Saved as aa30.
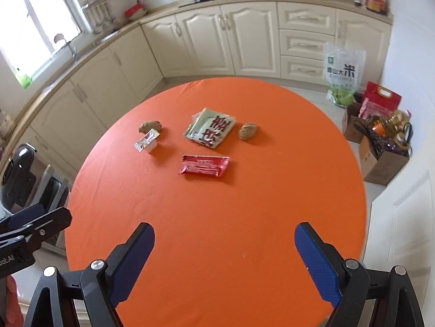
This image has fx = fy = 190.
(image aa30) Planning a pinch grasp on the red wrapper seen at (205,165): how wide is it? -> 1.3 inches
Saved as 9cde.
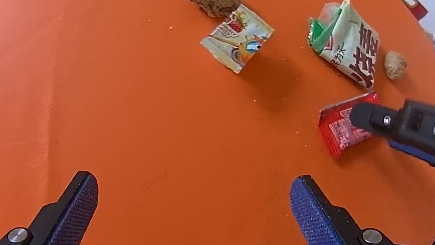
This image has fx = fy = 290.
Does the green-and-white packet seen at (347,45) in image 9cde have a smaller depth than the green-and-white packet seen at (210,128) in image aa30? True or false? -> true
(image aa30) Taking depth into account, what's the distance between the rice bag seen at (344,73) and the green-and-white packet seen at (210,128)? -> 52.9 inches
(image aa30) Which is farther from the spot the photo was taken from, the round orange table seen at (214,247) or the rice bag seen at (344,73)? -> the rice bag
